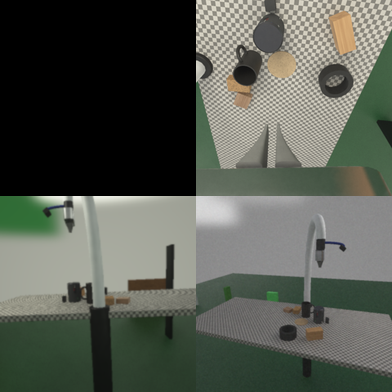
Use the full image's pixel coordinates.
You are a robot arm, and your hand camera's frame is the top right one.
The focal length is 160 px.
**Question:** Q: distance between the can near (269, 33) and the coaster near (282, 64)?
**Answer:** Approximately 168 mm.

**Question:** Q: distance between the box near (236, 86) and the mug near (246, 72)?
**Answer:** Approximately 71 mm.

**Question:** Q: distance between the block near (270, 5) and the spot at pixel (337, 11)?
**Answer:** Approximately 184 mm.

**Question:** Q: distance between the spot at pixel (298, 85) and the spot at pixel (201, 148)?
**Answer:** Approximately 2098 mm.

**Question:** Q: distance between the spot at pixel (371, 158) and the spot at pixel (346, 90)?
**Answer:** Approximately 2087 mm.

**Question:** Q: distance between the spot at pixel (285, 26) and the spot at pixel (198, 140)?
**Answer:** Approximately 2085 mm.

